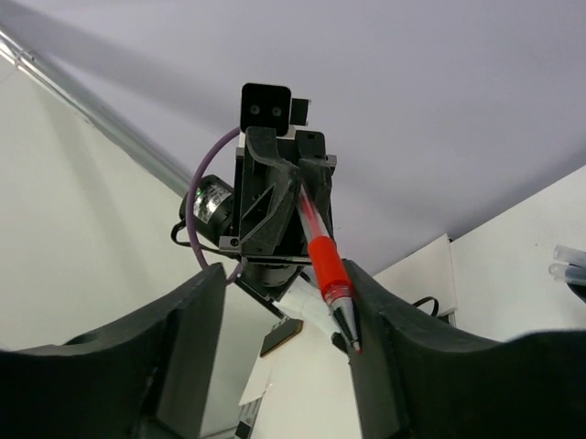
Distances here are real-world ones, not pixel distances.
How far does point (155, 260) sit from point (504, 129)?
2.375 feet

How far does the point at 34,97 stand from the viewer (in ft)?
2.14

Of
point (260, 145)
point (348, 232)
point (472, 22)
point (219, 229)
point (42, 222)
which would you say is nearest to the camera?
point (260, 145)

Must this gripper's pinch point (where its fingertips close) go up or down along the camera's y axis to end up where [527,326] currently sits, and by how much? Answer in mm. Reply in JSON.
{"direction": "down", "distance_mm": 102}

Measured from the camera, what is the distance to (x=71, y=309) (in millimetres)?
919

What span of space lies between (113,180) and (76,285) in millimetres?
332

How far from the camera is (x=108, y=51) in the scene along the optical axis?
0.61 meters

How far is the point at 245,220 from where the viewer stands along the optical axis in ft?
0.78

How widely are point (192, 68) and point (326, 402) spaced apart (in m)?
0.61

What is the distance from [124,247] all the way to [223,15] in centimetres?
53.0

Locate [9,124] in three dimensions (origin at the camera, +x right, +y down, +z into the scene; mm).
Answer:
(-544, -186, 681)

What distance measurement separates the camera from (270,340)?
3.208 feet

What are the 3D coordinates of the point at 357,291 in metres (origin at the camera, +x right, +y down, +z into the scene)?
(0.019, 0.021, 0.112)

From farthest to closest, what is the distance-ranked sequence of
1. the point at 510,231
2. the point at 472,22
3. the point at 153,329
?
the point at 510,231
the point at 472,22
the point at 153,329

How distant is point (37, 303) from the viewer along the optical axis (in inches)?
36.15

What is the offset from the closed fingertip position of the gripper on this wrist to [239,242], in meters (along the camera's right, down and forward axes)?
(-0.030, -0.006, 0.083)

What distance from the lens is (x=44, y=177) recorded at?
0.73 metres

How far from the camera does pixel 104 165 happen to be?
2.315 feet

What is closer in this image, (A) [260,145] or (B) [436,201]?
(A) [260,145]

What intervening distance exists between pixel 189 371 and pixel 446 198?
61.1 cm

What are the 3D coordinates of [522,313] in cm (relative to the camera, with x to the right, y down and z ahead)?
(27.5, 11.0, 43.3)

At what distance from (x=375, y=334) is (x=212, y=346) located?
6.5 cm

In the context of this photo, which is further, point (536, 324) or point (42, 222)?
point (42, 222)

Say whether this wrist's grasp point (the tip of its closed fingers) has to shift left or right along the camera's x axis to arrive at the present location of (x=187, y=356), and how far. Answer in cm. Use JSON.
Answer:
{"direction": "left", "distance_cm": 2.5}

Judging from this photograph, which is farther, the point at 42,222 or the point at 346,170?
the point at 42,222

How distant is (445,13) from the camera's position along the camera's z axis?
473 millimetres

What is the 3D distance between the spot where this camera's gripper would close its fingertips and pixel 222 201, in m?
0.19
